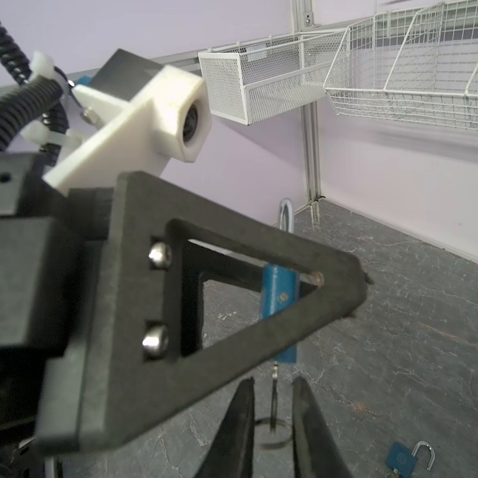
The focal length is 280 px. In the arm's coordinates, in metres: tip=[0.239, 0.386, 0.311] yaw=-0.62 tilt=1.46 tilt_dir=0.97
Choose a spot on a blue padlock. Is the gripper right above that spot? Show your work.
Blue padlock: at (400, 460)
Spot straight below the gripper: (269, 395)
Offset right in the picture ≈ 0.100 m
Offset up in the picture ≈ 0.079 m (measured in the arm's xy plane; from this camera angle, the point appears below the landing spot)
Picture right, in the arm's axes = (cos(yaw), sin(yaw)) = (cos(-0.62), sin(-0.62)) = (0.814, -0.581)
Picture up, in the arm's axes = (-sin(yaw), cos(yaw)) = (0.581, 0.814)
Move = offset right · picture right + offset up · picture up = 0.100 · (0.814, -0.581) + 0.079 · (0.581, 0.814) = (0.127, 0.006) m
Goal = tip + move = (0.239, 0.386) + (0.127, 0.006) = (0.366, 0.392) m
Length of the move = √(0.127² + 0.006²) = 0.127 m
Lined up (within 0.02 m)? 0.127 ≥ 0.02, so no
